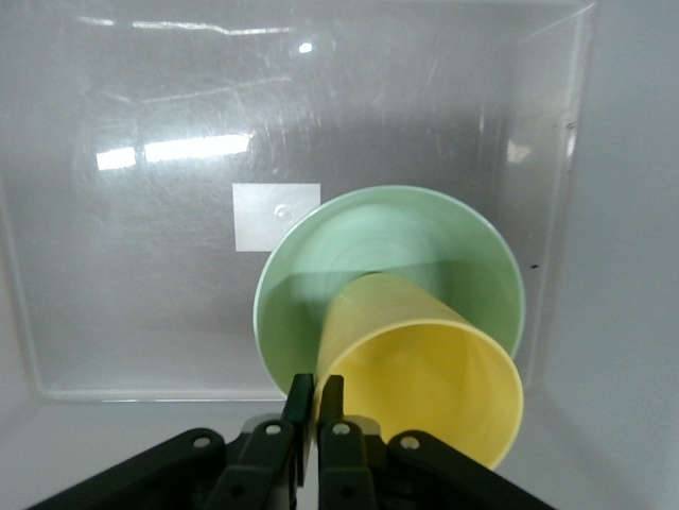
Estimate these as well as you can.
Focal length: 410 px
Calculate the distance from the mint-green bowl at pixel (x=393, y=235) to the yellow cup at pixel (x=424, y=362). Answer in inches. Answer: 2.7 in.
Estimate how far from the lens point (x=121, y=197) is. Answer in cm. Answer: 21.1 cm.
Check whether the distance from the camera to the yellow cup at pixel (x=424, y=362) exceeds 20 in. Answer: No.
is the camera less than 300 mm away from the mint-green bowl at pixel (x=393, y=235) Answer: Yes.
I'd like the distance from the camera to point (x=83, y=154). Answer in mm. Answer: 205 mm.
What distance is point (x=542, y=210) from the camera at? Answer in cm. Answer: 22.1 cm.
